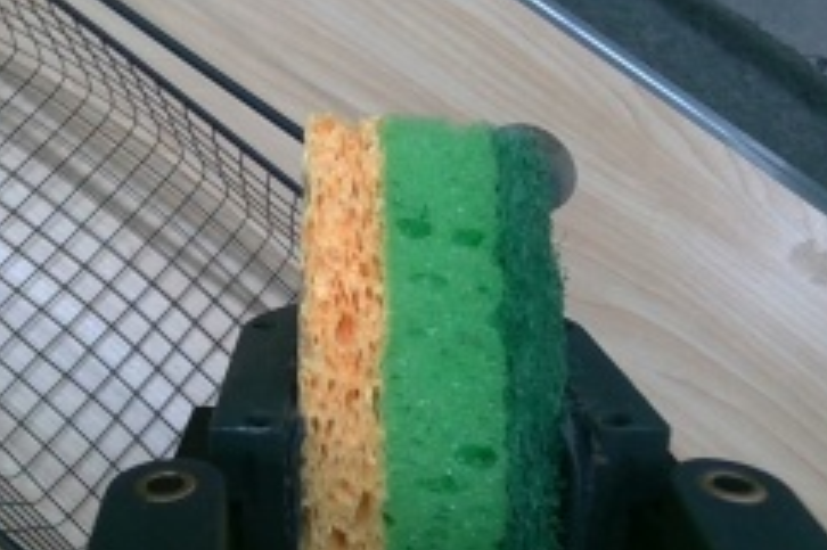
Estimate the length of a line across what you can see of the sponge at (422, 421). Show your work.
True size: about 2.6 cm
Edge pixels: (306, 419), (555, 425)
Apparent size = sqrt((555 - 306)^2 + (425 - 419)^2) = 249 px
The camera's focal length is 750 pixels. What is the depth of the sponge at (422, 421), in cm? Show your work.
Depth = focal length * true size / apparent size = 750 * 2.6 / 249 = 7.8 cm
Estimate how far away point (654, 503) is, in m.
0.07
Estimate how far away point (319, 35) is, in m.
0.37
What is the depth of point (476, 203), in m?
0.08
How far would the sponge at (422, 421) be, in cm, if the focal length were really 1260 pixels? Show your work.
Depth = focal length * true size / apparent size = 1260 * 2.6 / 249 = 13.2 cm
